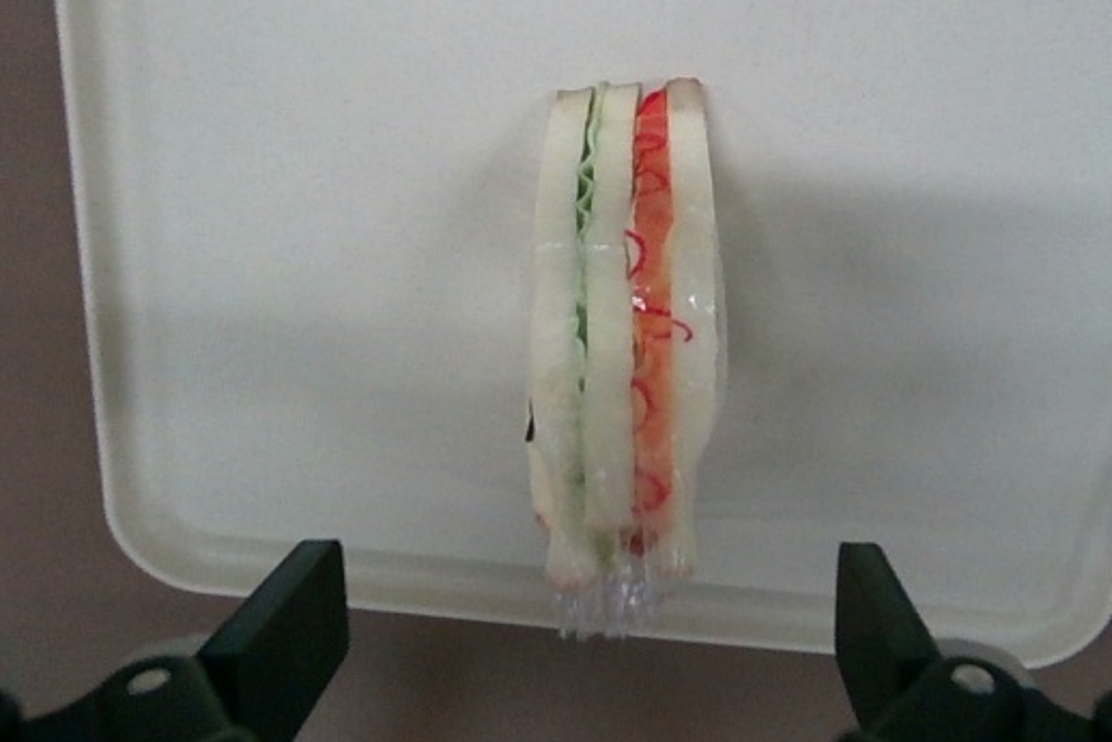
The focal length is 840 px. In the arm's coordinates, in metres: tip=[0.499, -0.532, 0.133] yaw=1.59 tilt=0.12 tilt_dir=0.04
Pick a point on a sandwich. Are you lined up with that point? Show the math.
Sandwich: at (622, 340)
Going straight down, the gripper lands at: (608, 454)
Error right in the image ≈ 0.004 m
Error up in the image ≈ 0.026 m
Image right, in the arm's axes = (cos(yaw), sin(yaw)) = (cos(1.59), sin(1.59)) = (-0.019, 1.000)
Image up, in the arm's axes = (-sin(yaw), cos(yaw)) = (-1.000, -0.019)
Move = error right * image right + error up * image up = 0.004 * (-0.019, 1.000) + 0.026 * (-1.000, -0.019) = (-0.026, 0.004) m
Goal = tip + move = (0.499, -0.532) + (-0.026, 0.004) = (0.473, -0.528) m
Length of the move = sqrt((-0.026)^2 + 0.004^2) = 0.026 m
Lined up (within 0.02 m)? 0.026 >= 0.02, so no
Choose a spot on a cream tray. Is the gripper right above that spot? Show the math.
Cream tray: at (289, 82)
Going straight down, the gripper lands at: (608, 454)
Error right in the image ≈ -0.103 m
Error up in the image ≈ 0.085 m
Image right, in the arm's axes = (cos(yaw), sin(yaw)) = (cos(1.59), sin(1.59)) = (-0.019, 1.000)
Image up, in the arm's axes = (-sin(yaw), cos(yaw)) = (-1.000, -0.019)
Move = error right * image right + error up * image up = -0.103 * (-0.019, 1.000) + 0.085 * (-1.000, -0.019) = (-0.083, -0.105) m
Goal = tip + move = (0.499, -0.532) + (-0.083, -0.105) = (0.416, -0.637) m
Length of the move = sqrt((-0.083)^2 + (-0.105)^2) = 0.134 m
Lined up (within 0.02 m)? 0.134 >= 0.02, so no
